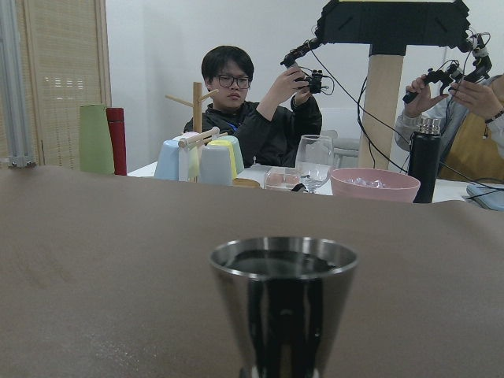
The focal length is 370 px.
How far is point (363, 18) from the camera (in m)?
1.097
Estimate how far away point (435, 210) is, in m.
0.593
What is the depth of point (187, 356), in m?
0.257
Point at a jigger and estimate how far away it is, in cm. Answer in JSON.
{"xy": [284, 287], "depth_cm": 10.3}
